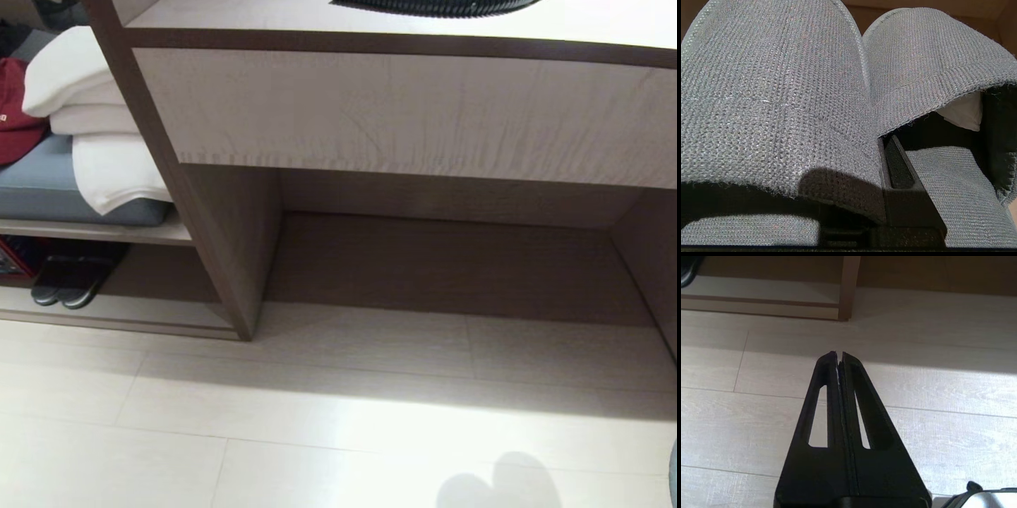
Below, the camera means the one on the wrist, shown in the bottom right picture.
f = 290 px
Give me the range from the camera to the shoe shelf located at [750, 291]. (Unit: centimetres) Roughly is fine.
About 77 centimetres.

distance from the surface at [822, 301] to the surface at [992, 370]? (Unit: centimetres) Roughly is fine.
About 49 centimetres.

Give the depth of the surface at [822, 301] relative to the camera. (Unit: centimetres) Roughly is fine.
About 77 centimetres.

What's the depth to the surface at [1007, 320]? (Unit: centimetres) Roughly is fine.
About 89 centimetres.

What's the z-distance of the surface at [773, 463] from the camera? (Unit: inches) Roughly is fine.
About 26 inches.

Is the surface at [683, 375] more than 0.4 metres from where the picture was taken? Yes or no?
Yes.

